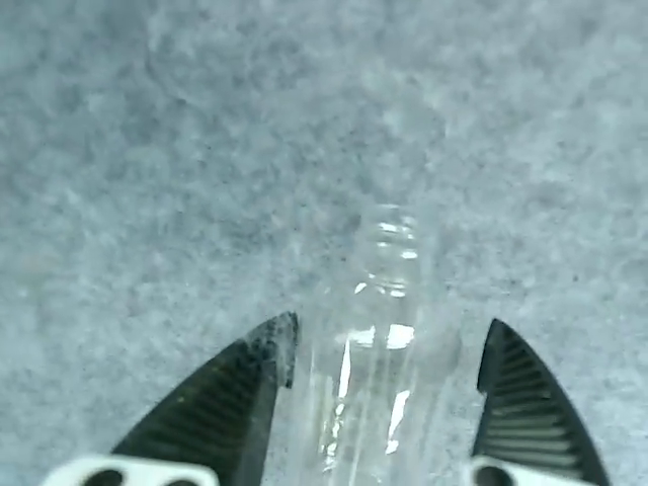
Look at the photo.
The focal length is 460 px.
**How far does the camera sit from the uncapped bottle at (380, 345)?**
roughly 13.3 cm

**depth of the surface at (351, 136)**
roughly 11.6 cm

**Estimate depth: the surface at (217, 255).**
roughly 13.2 cm

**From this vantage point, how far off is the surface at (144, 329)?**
roughly 14.4 cm

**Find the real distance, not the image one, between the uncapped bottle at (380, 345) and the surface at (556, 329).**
roughly 5.4 cm

